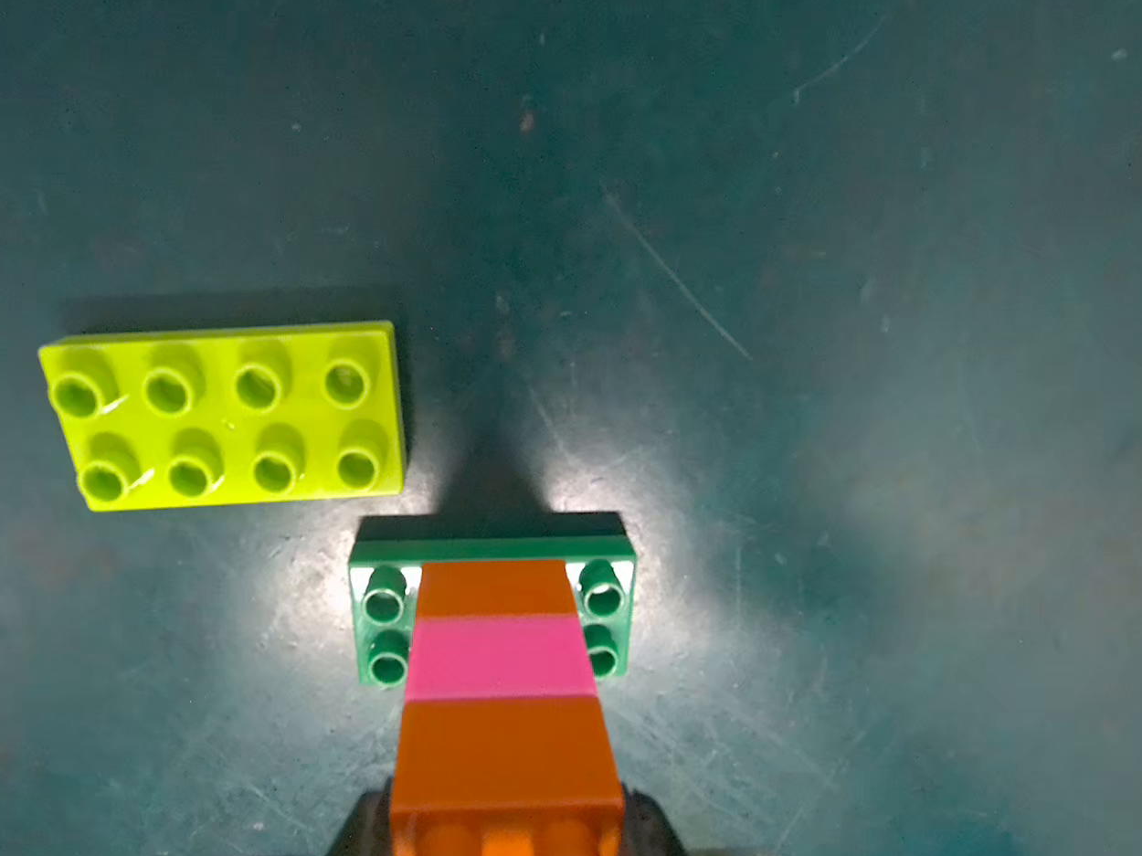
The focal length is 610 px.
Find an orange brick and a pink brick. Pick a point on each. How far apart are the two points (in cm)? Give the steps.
Orange brick: at (467, 589), depth ≈ 11.7 cm
Pink brick: at (522, 654), depth ≈ 10.2 cm
Gap across the image ≈ 1.3 cm
Depth gap = 11.7 − 10.2 = 1.5 cm
Straight-line distance = √(gap across the image² + depth gap²) = √(1.3² + 1.5²) = 2.0 cm
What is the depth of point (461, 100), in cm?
10.0
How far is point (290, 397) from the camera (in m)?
0.115
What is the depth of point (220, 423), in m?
0.116
